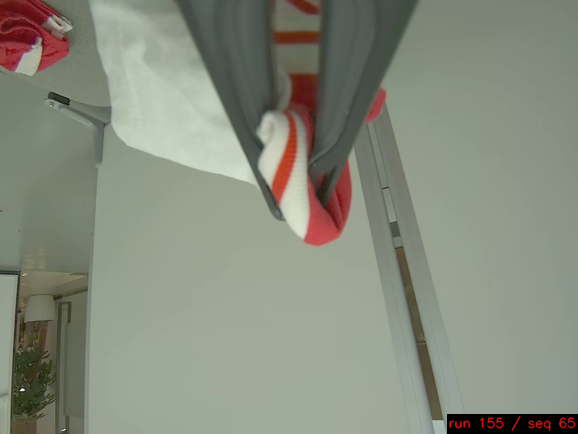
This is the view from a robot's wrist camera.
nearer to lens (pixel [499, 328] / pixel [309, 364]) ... pixel [499, 328]
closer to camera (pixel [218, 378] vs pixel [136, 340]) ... pixel [218, 378]
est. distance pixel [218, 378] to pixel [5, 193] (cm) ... 192.9
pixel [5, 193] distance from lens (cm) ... 176.9
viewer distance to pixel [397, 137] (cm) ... 55.8
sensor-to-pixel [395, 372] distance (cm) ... 48.3
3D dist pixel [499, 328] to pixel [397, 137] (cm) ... 36.8
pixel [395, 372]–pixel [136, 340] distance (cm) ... 70.9
